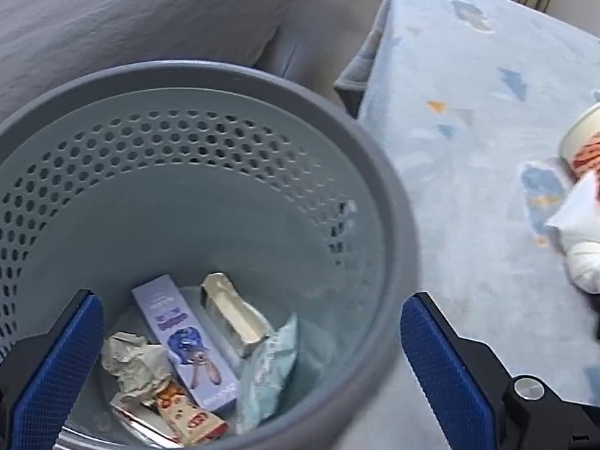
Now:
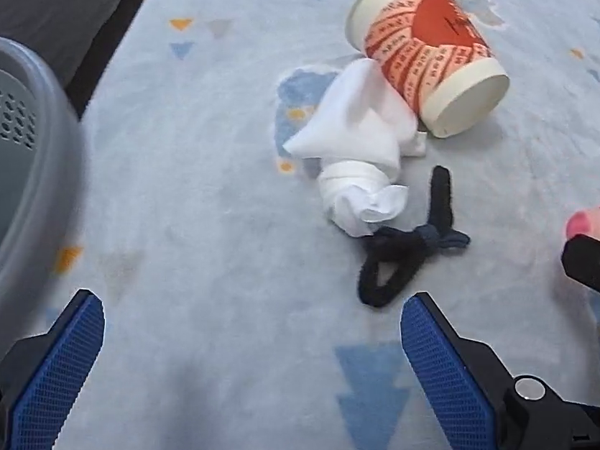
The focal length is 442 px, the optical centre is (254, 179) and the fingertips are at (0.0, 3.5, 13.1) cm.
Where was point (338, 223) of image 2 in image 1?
[583, 284]
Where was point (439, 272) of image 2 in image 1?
out of view
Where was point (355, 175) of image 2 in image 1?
[599, 252]
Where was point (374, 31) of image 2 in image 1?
[585, 151]
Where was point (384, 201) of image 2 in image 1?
out of view
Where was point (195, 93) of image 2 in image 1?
[469, 173]
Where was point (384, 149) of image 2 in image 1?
out of view
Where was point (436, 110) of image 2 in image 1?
out of view
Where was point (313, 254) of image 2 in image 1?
[566, 305]
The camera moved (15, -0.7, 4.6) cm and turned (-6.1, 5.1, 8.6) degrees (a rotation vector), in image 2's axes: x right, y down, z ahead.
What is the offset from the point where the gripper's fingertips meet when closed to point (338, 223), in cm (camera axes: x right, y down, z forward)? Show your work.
In image 1: (583, 284)
Lens distortion: too large to triangulate
Estimated depth ≈ 18.2 cm
Right of the camera = (x - centre x) × depth / focal length = (338 - 254) × 18.2 / 442 = 3.5 cm
Down from the camera = (y - centre y) × depth / focal length = (223 - 179) × 18.2 / 442 = 1.8 cm
Offset = (right, down, depth) - fingertips = (3.5, 1.8, 18.2) - (0.0, 3.5, 13.1) = (3.5, -1.7, 5.1) cm
Between the fingers? no
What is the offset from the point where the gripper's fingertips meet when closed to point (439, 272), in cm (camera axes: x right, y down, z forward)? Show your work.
In image 1: out of view, so can't triangulate
Estimated depth ≈ 18.1 cm
Right of the camera ≈ 8.2 cm
Down from the camera ≈ 4.1 cm
Offset = (right, down, depth) - fingertips = (8.2, 4.1, 18.1) - (0.0, 3.5, 13.1) = (8.2, 0.6, 5.0) cm
Between the fingers? no
